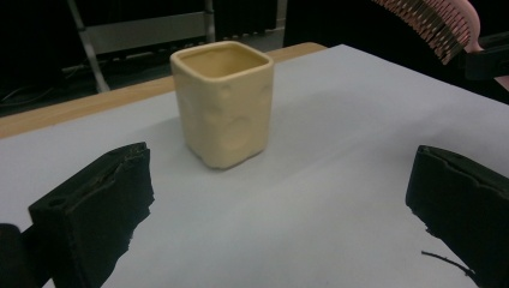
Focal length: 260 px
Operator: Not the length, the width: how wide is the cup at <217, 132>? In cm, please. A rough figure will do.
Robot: 10 centimeters
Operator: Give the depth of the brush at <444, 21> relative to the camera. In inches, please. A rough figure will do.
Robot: That's 8 inches.
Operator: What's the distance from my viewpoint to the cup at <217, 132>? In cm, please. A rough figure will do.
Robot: About 25 centimeters.
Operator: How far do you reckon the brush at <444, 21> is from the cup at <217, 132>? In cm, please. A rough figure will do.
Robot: About 21 centimeters apart.
